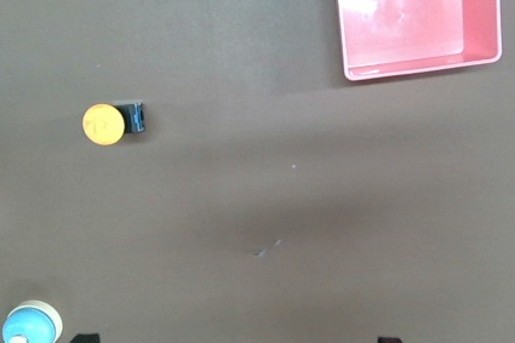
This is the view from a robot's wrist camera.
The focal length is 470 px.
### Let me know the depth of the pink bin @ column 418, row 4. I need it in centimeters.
The depth is 48.4 centimeters.

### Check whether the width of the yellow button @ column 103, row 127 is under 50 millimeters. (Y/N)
Y.

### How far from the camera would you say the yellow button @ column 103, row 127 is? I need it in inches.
Depth: 17.4 inches.

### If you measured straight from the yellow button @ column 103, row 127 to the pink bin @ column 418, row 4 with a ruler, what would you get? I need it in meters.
Looks like 0.340 meters.

